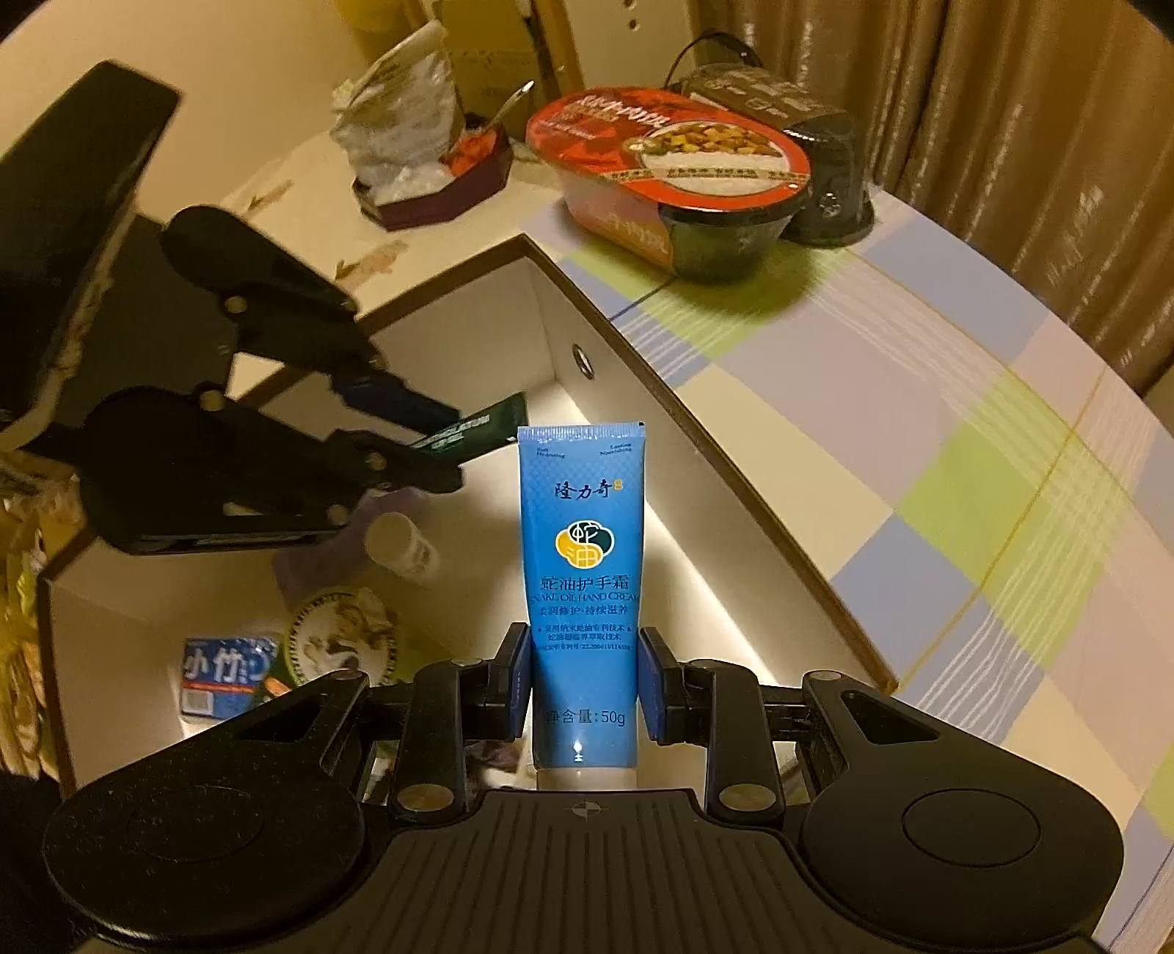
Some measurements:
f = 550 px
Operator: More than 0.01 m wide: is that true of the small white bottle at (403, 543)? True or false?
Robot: True.
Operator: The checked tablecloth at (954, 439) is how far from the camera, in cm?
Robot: Approx. 29 cm.
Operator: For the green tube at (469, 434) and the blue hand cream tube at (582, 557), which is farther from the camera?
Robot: The green tube.
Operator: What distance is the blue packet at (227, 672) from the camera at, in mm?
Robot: Approx. 250 mm.
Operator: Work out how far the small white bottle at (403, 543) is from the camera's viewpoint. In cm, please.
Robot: Approx. 26 cm.
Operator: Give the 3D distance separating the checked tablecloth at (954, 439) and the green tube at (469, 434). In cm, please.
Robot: Approx. 29 cm.
